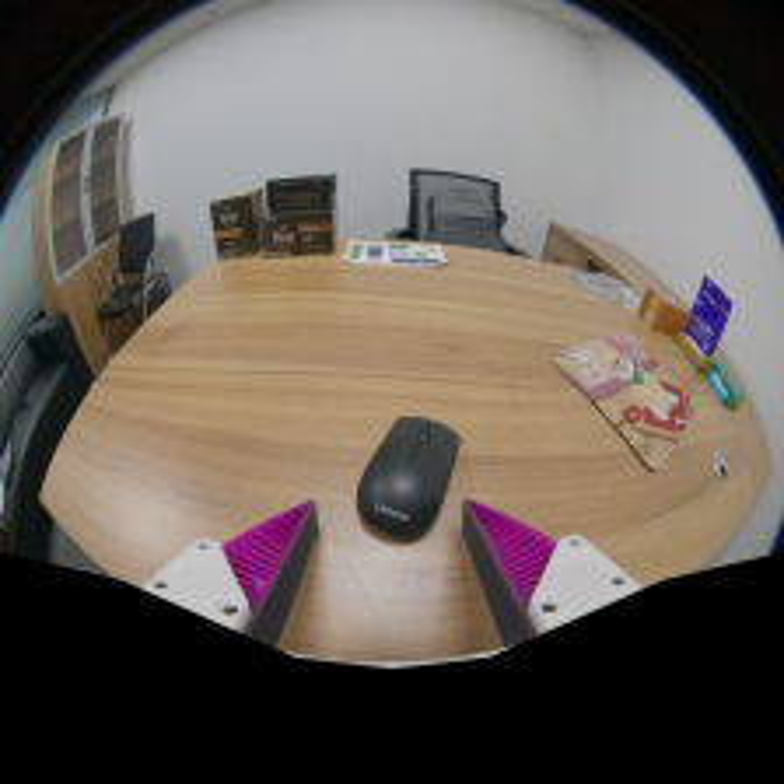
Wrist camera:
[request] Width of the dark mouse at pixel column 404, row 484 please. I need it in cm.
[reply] 5.5 cm
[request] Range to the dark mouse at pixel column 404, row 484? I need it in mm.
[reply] 199 mm
